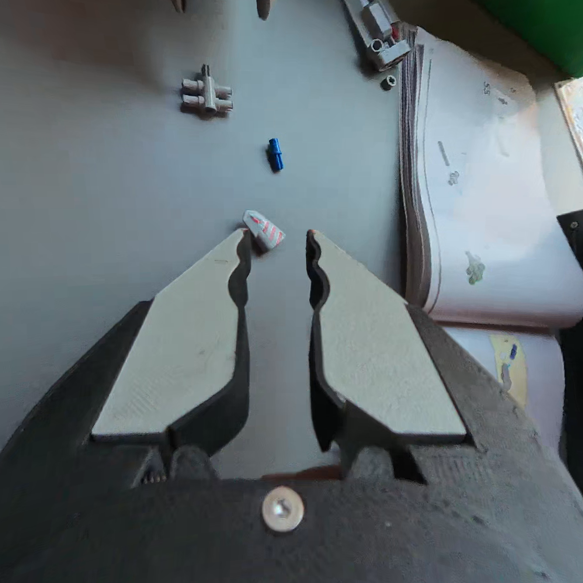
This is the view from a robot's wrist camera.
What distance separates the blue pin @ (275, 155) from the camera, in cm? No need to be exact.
18cm
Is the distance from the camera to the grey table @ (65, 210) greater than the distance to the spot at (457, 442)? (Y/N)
Y
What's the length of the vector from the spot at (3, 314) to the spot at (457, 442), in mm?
155mm
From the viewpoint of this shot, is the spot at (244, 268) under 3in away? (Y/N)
N
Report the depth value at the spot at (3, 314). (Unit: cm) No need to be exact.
13cm
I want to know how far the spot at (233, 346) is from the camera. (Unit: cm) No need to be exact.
8cm
